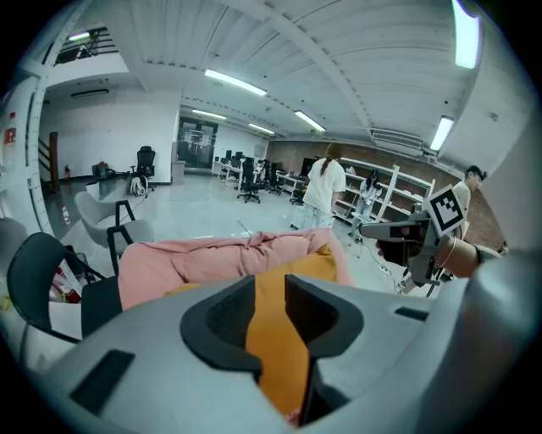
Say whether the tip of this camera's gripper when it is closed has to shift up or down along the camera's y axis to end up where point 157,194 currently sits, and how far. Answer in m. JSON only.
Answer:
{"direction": "up", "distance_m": 0.546}

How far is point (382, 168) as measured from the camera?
2696mm

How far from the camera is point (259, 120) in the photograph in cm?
456.1

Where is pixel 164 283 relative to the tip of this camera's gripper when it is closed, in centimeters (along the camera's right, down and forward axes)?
(-20.8, 7.9, 7.5)

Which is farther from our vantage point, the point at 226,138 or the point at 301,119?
the point at 226,138

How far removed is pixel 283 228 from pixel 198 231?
4.998 ft

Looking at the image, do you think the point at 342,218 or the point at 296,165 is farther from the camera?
the point at 296,165

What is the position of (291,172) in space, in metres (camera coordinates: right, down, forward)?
(0.965, -1.825, 5.336)

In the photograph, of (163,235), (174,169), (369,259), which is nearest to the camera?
(163,235)

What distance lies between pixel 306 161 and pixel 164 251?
531.6 cm

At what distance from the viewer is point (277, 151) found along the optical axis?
5.553 m

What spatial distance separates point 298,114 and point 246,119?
2.602 meters

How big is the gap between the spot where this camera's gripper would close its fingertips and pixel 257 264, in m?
0.207

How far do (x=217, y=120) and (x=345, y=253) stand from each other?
612.6 centimetres

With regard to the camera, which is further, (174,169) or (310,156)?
(310,156)

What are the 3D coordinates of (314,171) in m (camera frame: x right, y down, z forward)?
(0.633, -0.602, 1.686)

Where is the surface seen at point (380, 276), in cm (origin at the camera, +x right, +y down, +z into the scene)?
(177.5, 99.6, 153.6)

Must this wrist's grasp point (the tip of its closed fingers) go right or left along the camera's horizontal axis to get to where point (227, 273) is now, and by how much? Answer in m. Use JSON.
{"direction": "left", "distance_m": 0.101}

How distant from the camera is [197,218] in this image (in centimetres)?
210.6

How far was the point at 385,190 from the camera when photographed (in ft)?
9.058

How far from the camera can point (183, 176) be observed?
143.96 inches

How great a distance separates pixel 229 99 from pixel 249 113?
3.782ft

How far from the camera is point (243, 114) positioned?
13.722 ft

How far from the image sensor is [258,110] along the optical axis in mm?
3737

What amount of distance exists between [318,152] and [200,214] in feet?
15.074

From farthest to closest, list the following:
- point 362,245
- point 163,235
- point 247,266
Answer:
point 362,245 > point 163,235 > point 247,266

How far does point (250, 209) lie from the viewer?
298.5 centimetres
